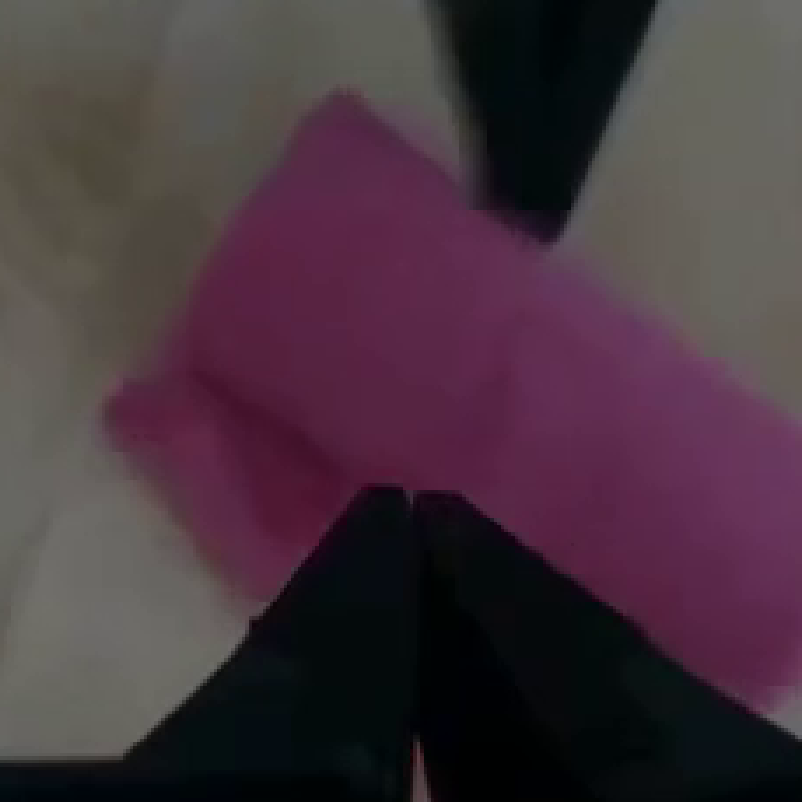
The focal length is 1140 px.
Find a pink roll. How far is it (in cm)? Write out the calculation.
Position in the image: (397, 351)
Edge pixels: (205, 275), (783, 696)
Apparent size = √((783 - 205)² + (696 - 275)²) = 715 px
Actual size ≈ 10.2 cm
Distance = focal length · actual size / apparent size = 1140 · 10.2 / 715 = 16.3 cm
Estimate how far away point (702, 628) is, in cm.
15.8
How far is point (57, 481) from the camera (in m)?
0.18
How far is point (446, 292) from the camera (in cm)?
16.4
